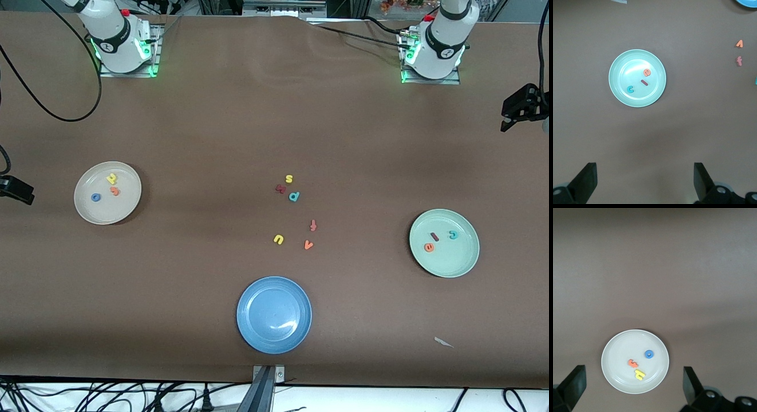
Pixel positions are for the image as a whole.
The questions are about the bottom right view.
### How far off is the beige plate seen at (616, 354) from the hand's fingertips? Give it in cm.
35.5 cm

